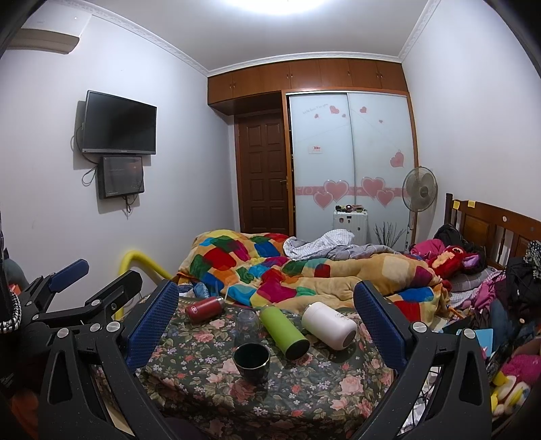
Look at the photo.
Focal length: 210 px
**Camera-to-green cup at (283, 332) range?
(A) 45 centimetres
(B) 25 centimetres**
(A) 45 centimetres

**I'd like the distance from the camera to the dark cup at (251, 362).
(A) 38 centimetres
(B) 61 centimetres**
(A) 38 centimetres

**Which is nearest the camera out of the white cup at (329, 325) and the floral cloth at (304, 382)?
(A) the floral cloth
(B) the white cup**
(A) the floral cloth

